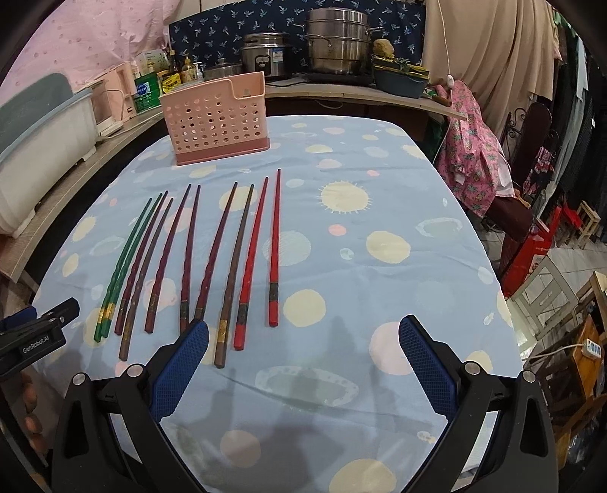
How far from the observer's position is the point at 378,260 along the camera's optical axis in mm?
223

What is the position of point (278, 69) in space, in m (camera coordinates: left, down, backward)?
(0.119, -0.836, -0.812)

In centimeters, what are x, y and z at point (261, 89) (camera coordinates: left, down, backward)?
(7.8, -29.9, -34.3)

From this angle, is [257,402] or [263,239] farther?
[263,239]

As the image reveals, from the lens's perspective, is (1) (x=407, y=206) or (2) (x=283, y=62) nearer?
(1) (x=407, y=206)

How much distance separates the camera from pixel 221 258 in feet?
0.757

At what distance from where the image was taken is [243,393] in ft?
0.482

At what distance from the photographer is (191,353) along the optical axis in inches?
3.52

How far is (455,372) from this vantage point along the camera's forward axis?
0.208ft

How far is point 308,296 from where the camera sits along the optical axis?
200 mm

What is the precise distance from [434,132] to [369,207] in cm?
85.3

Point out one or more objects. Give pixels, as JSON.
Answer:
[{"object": "rice cooker", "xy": [268, 51]}]

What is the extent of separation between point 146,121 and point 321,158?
1.808 ft

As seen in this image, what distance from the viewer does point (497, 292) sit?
188 millimetres

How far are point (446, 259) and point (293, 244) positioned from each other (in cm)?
16.5

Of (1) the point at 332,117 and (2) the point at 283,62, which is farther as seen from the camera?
(2) the point at 283,62

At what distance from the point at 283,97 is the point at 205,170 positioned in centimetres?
55.5

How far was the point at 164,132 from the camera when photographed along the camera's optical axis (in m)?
0.613
